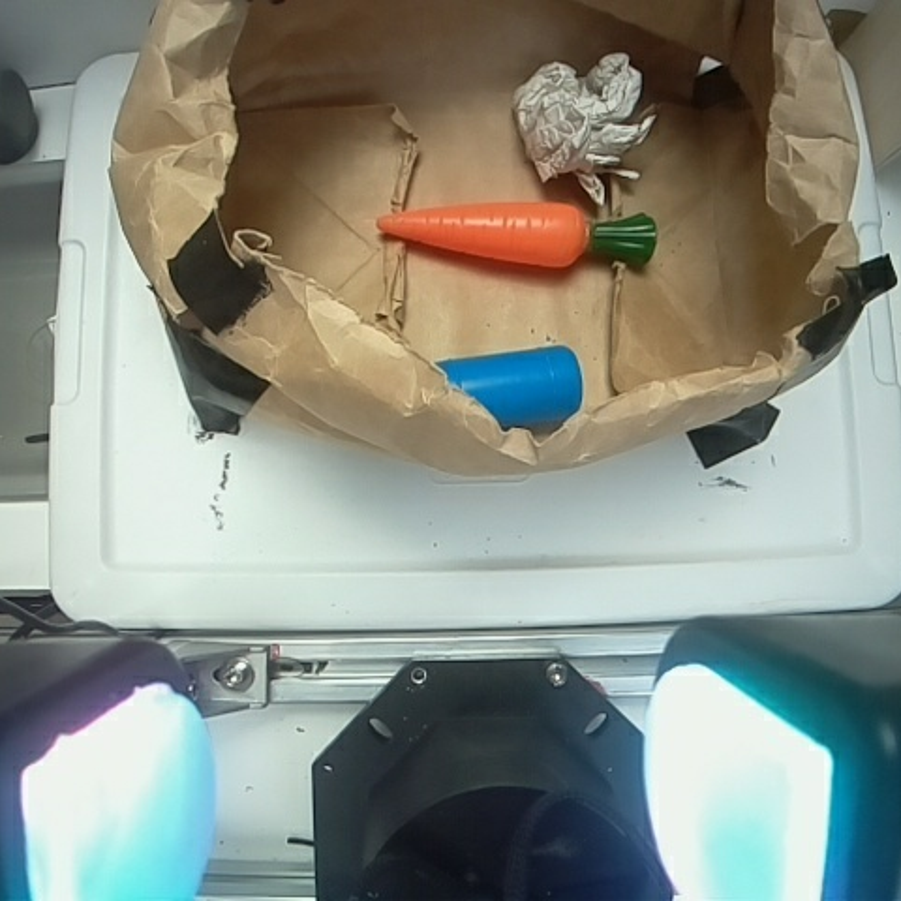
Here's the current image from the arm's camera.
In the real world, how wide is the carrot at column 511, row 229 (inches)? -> roughly 1.1in
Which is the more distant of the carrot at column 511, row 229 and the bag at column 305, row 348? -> The carrot is the more distant one.
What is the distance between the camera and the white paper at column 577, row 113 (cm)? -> Estimated at 25.7cm.
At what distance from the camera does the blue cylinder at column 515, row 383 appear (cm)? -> Maybe 26.9cm.
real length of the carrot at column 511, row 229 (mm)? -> Estimated 126mm.
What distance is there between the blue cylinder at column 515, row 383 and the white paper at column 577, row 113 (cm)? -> They're about 11.8cm apart.
